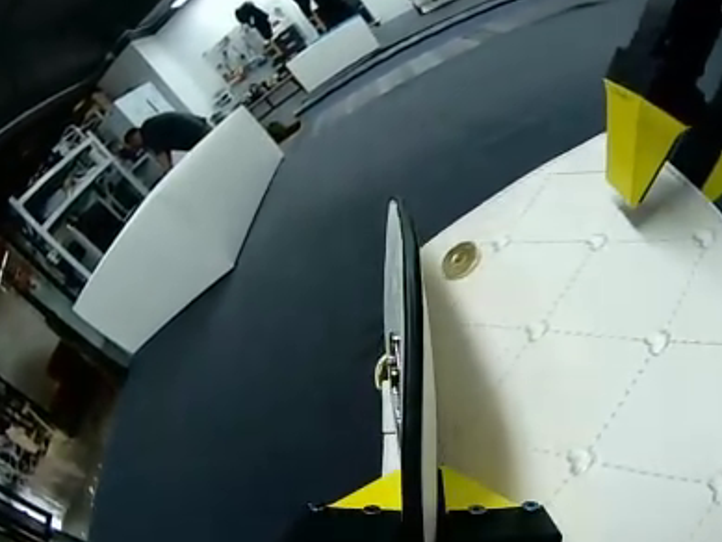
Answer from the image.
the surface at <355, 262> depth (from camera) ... 32.8 cm
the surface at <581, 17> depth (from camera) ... 49.0 cm
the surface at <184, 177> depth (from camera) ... 49.5 cm
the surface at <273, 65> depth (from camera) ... 504.3 cm
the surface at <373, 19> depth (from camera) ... 450.7 cm
